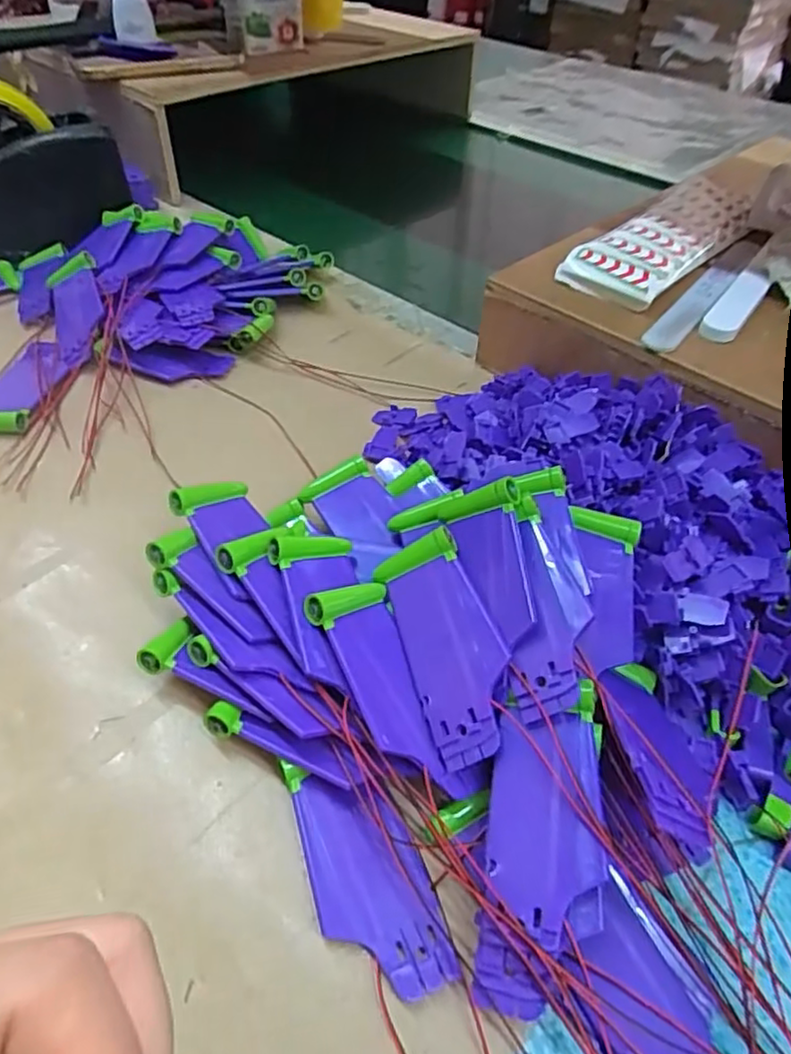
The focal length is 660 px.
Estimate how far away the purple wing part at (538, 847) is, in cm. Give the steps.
Edges: (556, 718), (556, 950)
True size ≈ 7.7 cm
Size in the image = 950 - 718 = 232 px
Distance from the camera = focal length × true size / size in the image = 660 × 7.7 / 232 = 21.9 cm
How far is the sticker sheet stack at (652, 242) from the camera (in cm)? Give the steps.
Edges: (583, 292), (745, 195)
True size ≈ 12.4 cm
Size in the image = √((745 - 583)² + (292 - 195)²) = 189 px
Distance from the camera = focal length × true size / size in the image = 660 × 12.4 / 189 = 43.3 cm
